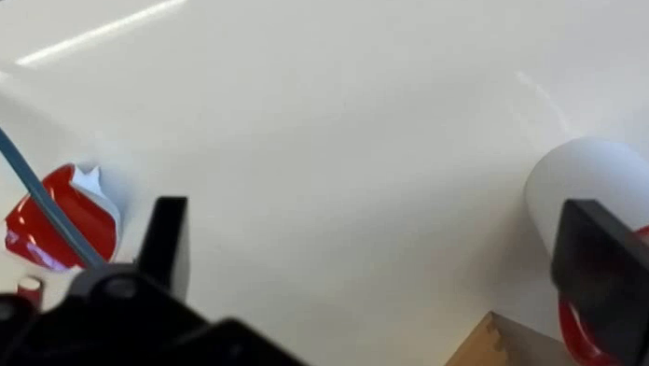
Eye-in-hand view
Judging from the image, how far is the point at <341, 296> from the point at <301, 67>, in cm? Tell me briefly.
Somewhere around 17.0 cm.
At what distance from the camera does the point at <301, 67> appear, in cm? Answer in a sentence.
It's roughly 41.2 cm from the lens.
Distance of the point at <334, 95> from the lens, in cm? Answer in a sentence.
It's roughly 42.2 cm from the lens.
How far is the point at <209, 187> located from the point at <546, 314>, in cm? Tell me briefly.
approx 25.3 cm
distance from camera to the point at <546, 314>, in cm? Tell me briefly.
Somewhere near 50.5 cm.
